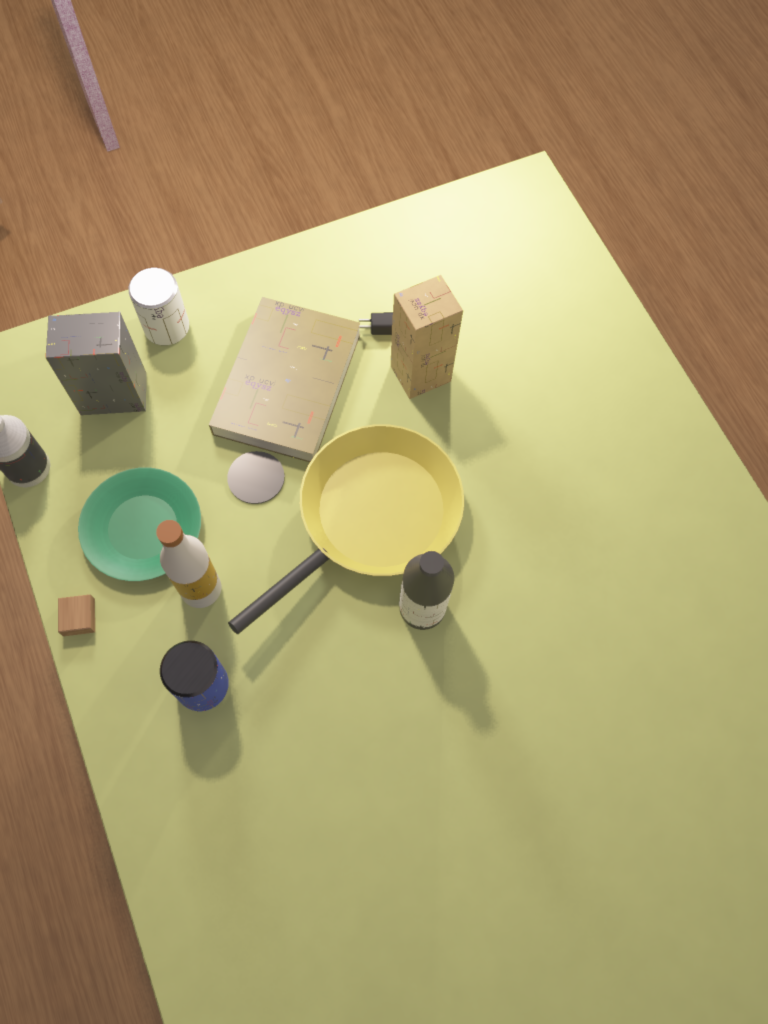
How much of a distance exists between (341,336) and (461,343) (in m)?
0.197

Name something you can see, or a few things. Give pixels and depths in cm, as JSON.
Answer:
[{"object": "bottle", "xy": [426, 590], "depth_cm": 115.7}, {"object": "coaster", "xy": [255, 477], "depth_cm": 138.0}]

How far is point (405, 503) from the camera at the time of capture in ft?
4.492

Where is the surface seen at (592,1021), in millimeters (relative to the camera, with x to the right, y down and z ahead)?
(256, 627, 1120)

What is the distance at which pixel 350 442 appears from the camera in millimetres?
1378

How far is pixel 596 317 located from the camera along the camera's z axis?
1.505m

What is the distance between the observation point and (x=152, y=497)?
136.5 centimetres

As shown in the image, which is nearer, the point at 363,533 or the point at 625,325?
the point at 363,533

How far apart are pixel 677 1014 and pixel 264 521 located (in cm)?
84.5

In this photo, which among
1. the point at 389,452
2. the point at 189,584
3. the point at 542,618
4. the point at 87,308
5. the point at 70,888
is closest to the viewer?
the point at 189,584

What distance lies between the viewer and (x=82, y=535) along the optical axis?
132.3 cm

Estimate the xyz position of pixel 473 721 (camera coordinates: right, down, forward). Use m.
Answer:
(0.123, 0.288, 1.254)

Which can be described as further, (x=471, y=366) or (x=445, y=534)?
(x=471, y=366)

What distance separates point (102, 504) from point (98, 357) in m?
0.220

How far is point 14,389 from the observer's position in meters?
1.434

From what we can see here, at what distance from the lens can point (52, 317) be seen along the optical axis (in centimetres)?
128.6

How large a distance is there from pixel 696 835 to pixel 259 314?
995 millimetres

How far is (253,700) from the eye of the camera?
4.129ft
